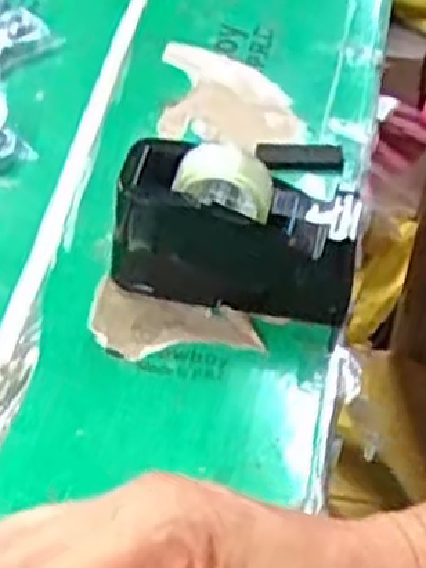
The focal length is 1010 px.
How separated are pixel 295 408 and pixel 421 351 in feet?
1.347

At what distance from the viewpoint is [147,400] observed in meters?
0.458

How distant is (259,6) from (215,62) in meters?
0.058

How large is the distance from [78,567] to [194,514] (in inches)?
1.37

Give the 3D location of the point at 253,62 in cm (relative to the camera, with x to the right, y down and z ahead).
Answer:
(2.4, -13.0, 60.7)

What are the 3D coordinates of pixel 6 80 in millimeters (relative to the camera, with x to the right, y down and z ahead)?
(-114, -112, 574)

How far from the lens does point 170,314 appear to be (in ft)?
1.601

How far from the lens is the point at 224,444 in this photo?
1.450 ft

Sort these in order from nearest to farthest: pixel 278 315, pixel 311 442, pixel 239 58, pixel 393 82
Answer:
pixel 311 442 → pixel 278 315 → pixel 239 58 → pixel 393 82

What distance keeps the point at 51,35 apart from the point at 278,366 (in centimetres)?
26.0

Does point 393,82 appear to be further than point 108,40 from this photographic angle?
Yes

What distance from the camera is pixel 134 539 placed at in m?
0.276

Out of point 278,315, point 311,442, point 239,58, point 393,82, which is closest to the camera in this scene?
point 311,442

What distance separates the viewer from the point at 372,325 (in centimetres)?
108.7

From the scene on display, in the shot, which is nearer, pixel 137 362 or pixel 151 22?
pixel 137 362

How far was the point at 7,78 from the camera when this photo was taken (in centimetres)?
57.9

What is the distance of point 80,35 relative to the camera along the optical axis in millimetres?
615

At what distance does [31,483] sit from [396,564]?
7.01 inches

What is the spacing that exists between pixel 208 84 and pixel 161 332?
0.174m

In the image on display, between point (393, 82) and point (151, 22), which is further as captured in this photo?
point (393, 82)

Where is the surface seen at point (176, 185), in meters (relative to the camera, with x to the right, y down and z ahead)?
(-0.016, -0.044, 0.458)

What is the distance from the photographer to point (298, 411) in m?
0.455

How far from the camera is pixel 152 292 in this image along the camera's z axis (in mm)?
496
